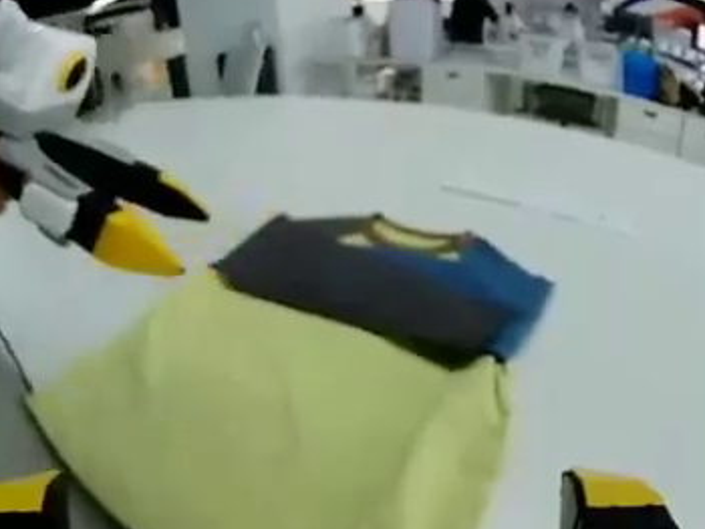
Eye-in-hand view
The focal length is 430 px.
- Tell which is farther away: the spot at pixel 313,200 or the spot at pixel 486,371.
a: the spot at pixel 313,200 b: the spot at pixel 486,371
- a
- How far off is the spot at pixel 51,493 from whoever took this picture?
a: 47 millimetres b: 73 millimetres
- b
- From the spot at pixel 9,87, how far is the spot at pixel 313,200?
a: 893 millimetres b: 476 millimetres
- b
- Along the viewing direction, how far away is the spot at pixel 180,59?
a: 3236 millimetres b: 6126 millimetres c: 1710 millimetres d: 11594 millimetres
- a
